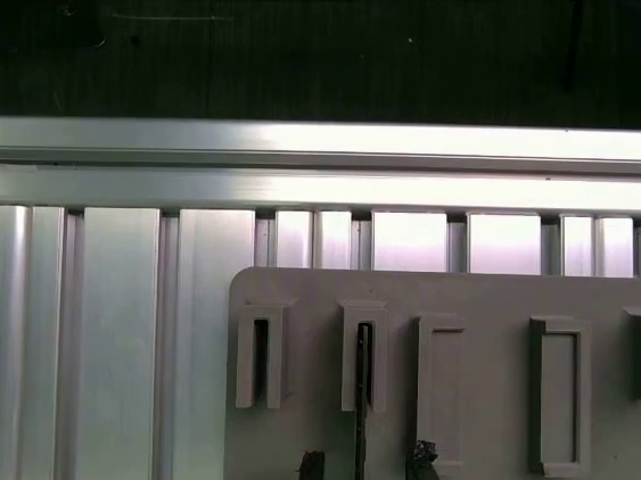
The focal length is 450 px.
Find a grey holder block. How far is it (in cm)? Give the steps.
Location: (559, 382)
Edge pixels: (560, 316), (560, 477)
Apparent size = 477 - 316 = 161 px
Actual size: about 5.9 cm
Distance from the camera = focal length * actual size / apparent size = 450 * 5.9 / 161 = 16.5 cm
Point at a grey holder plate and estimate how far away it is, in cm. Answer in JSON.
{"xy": [526, 374], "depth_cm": 17.8}
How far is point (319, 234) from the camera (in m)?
0.186
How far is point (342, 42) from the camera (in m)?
1.020
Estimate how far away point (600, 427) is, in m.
0.178
